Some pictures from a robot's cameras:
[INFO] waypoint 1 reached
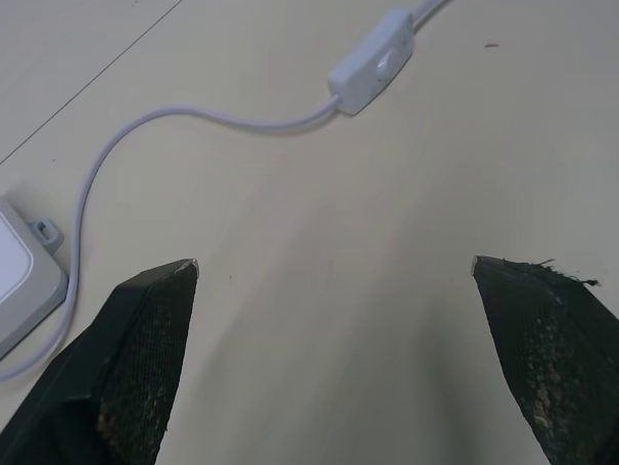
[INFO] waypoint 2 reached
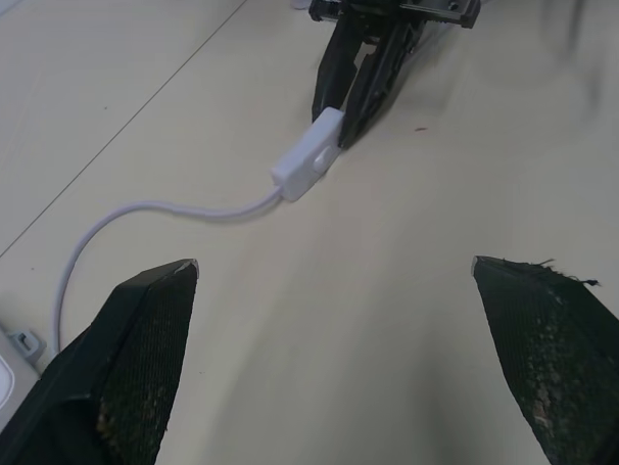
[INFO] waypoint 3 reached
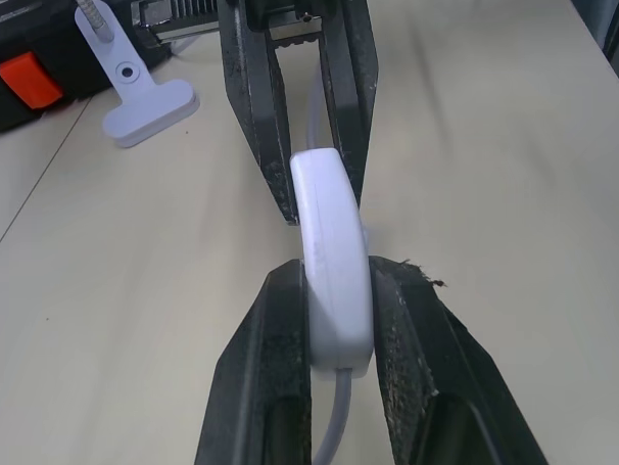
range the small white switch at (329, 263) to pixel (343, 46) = 2.7 inches
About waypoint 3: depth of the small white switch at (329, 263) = 3.3 inches
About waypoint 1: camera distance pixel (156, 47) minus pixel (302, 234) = 4.1 inches
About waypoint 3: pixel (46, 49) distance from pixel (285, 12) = 10.7 inches
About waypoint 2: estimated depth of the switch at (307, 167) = 8.8 inches
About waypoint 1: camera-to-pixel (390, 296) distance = 6.3 inches
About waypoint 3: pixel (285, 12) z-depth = 4.7 inches
